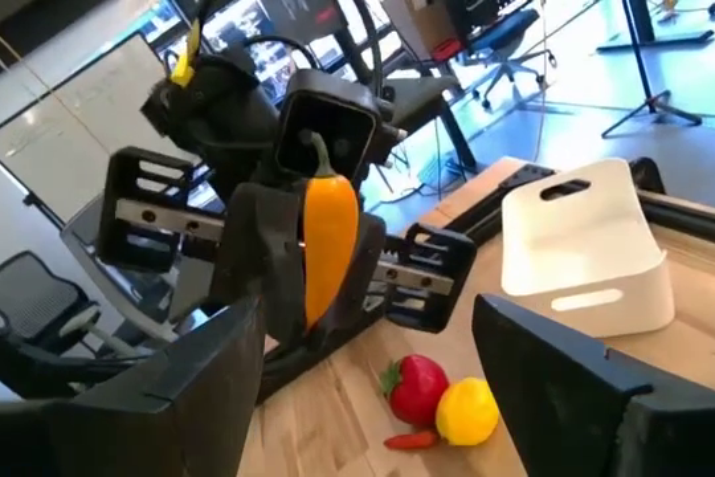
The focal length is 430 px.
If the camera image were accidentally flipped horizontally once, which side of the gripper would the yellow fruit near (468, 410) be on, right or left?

left

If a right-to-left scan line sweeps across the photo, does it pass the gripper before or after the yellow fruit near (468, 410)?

after

